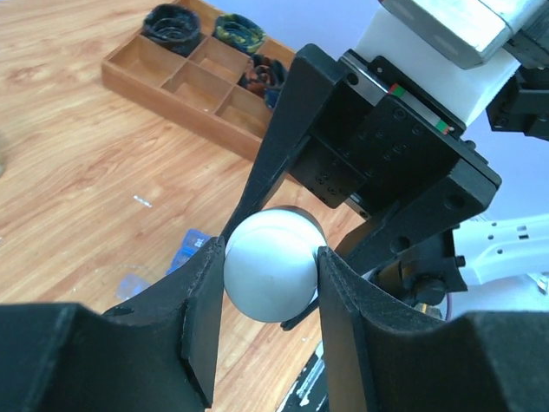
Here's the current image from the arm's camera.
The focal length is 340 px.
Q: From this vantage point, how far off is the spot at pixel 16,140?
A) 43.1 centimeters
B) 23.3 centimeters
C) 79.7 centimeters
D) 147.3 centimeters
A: A) 43.1 centimeters
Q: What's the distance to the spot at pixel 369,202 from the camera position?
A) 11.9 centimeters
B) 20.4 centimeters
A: B) 20.4 centimeters
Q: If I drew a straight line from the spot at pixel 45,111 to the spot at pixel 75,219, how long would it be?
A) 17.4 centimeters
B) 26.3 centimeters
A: A) 17.4 centimeters
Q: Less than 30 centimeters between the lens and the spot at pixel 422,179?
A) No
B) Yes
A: B) Yes
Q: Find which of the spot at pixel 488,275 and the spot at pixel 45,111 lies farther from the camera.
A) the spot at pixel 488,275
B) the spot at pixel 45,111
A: B) the spot at pixel 45,111
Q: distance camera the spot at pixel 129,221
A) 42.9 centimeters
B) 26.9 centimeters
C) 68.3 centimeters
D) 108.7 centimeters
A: A) 42.9 centimeters
